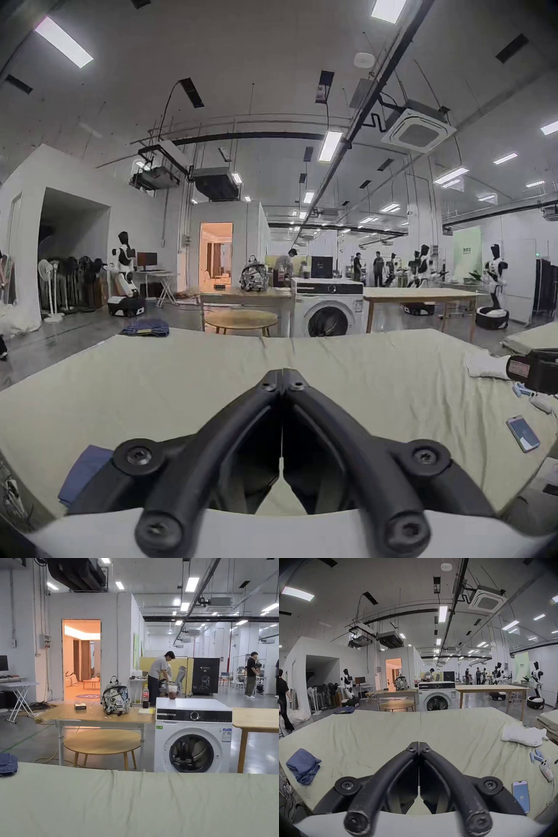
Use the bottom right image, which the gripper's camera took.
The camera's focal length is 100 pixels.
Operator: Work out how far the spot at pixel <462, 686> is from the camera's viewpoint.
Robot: Roughly 1.816 m.
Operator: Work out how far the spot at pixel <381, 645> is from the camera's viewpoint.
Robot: Roughly 6.458 m.
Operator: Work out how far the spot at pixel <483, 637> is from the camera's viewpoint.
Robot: Roughly 6.017 m.
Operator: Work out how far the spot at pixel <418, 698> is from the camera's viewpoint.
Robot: Roughly 1.650 m.
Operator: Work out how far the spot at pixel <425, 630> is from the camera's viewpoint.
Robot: Roughly 7.696 m.
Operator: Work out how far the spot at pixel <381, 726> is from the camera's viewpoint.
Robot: Roughly 0.777 m.
